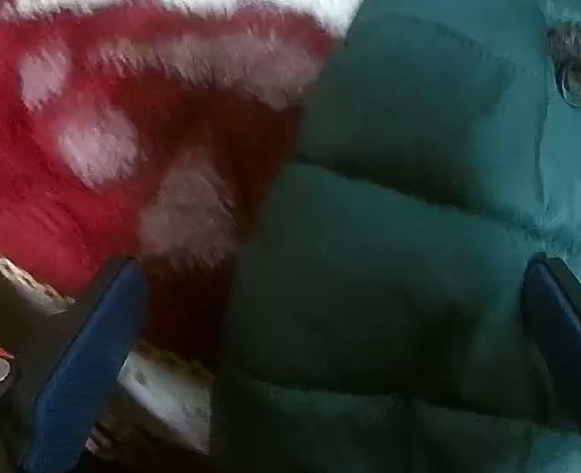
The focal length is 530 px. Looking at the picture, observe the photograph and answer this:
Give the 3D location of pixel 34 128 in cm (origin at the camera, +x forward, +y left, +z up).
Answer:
(12.6, 6.8, 2.5)

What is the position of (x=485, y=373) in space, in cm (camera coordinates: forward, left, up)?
(10.7, -4.1, -3.1)

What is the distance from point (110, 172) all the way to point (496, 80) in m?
0.097

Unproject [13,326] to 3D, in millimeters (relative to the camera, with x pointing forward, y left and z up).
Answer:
(129, 74, -27)

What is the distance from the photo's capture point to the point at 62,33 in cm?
12.7

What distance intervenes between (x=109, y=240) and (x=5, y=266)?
0.031 metres

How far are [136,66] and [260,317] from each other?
0.071 m

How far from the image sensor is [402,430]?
4.17 inches

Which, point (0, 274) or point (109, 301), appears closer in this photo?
point (109, 301)

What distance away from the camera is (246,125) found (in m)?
0.127

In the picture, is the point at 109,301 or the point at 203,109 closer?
the point at 109,301

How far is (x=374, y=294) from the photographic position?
10.7 centimetres

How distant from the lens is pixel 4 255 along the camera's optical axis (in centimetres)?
12.7

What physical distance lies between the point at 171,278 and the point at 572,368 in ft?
0.297

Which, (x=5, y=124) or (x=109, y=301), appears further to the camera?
(x=5, y=124)

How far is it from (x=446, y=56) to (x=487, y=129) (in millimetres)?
19

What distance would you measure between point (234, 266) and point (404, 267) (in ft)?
0.136

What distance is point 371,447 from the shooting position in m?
0.105

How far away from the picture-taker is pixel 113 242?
12.8cm

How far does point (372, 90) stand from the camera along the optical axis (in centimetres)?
11.1

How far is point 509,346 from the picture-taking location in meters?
0.108
